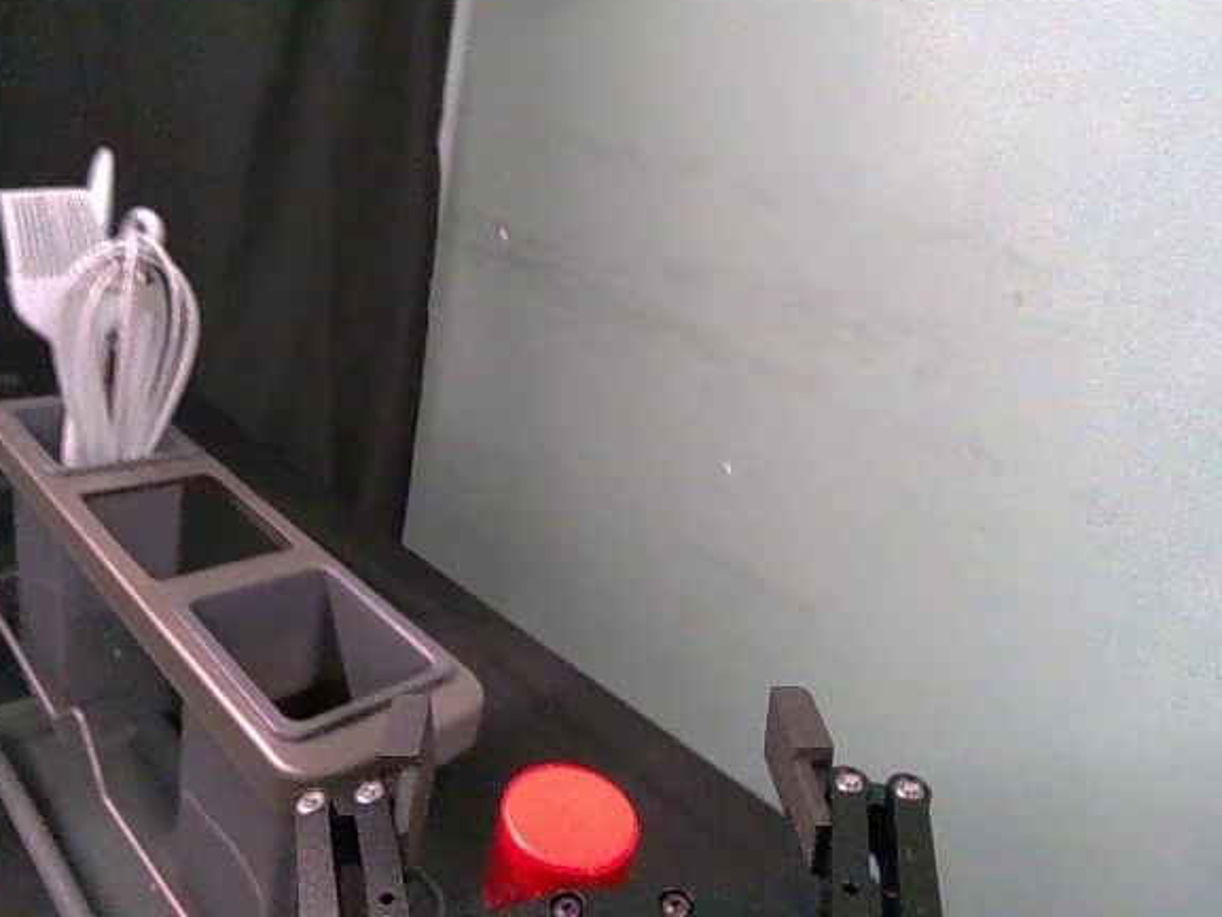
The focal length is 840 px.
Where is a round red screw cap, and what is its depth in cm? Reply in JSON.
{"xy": [570, 833], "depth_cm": 16.4}
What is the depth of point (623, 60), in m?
0.781
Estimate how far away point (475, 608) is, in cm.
54.5
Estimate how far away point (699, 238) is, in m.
0.752
